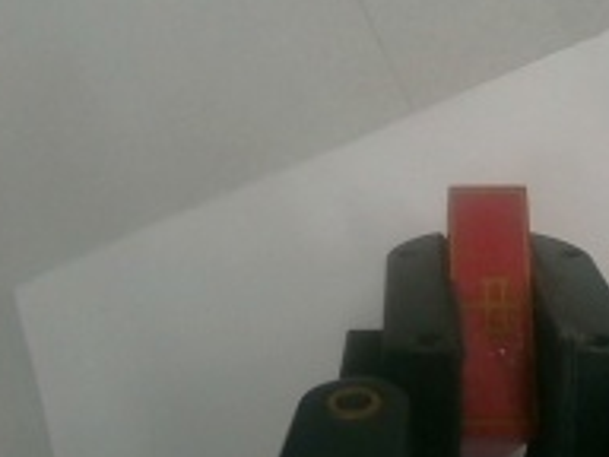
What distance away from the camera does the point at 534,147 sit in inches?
5.35

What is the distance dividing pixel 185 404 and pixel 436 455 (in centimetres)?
7.0

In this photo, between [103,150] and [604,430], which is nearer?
[604,430]

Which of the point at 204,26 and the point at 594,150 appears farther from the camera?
the point at 204,26

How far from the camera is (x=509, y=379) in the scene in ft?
0.273

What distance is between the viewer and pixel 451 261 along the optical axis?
3.63 inches

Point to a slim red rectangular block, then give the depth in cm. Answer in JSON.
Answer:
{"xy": [490, 296], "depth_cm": 8.8}

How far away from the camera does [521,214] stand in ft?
0.306

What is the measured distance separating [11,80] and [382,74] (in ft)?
0.291

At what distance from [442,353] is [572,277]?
0.024 m

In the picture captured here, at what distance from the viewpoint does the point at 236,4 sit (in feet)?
0.556

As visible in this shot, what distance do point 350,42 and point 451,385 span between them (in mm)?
102

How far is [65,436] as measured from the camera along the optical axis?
0.455 feet

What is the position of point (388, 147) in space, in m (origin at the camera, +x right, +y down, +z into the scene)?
(0.018, -0.017, 0.144)

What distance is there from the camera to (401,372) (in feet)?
0.247

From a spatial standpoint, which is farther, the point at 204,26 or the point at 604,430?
the point at 204,26

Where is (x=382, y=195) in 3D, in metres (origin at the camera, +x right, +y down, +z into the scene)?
(0.016, -0.007, 0.141)

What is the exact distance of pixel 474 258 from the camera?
0.091 metres
